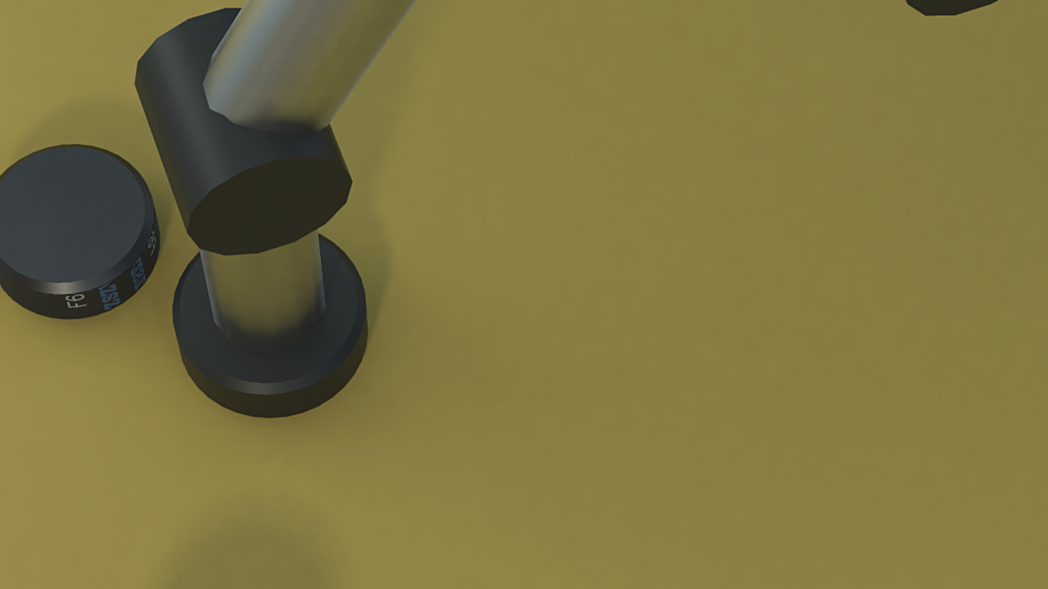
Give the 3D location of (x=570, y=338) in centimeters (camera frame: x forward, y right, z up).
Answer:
(111.3, 2.3, -2.2)

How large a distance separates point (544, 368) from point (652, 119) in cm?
15.7

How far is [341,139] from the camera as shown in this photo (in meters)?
1.16

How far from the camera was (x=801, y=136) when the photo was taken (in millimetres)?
1171

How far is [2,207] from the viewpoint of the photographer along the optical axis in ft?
3.60

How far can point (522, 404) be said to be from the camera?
3.593 feet

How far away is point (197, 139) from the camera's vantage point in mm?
904

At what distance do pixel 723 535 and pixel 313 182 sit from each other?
28.4 cm

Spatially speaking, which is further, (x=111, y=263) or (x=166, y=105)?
(x=111, y=263)

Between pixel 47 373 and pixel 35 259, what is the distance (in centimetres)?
5.7

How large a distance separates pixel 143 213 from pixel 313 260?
4.85 inches

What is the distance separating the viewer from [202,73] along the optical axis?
0.91 meters

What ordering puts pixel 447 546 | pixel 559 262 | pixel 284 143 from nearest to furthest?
pixel 284 143, pixel 447 546, pixel 559 262

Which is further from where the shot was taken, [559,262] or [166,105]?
[559,262]

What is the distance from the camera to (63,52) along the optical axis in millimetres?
1182

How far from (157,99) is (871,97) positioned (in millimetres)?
425

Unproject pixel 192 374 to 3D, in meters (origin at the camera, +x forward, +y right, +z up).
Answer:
(1.081, -0.160, -0.039)

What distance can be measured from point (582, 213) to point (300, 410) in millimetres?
181

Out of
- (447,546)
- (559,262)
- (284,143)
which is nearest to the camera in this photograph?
(284,143)

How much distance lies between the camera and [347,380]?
3.579 feet

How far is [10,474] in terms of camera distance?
107.0cm

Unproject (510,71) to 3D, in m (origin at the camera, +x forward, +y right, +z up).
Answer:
(1.185, -0.007, 0.118)

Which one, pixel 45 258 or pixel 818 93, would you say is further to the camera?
pixel 818 93
